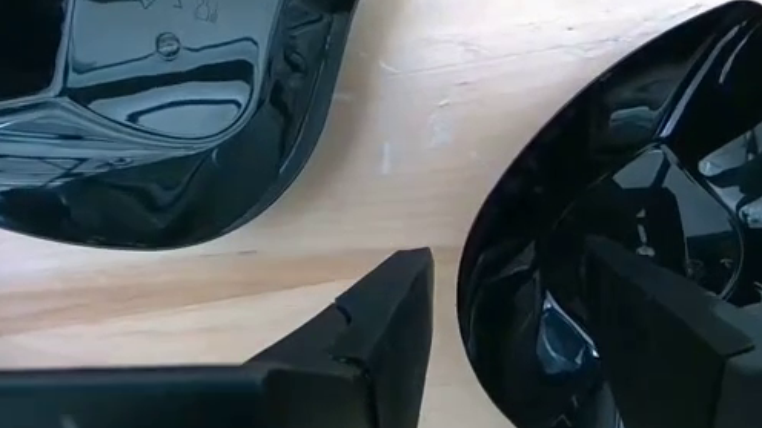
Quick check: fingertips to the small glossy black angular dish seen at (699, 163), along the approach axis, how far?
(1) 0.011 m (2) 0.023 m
(1) 0.011 m
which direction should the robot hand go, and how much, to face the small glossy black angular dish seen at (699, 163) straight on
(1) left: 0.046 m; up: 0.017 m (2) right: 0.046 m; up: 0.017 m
(2) right: 0.046 m; up: 0.017 m
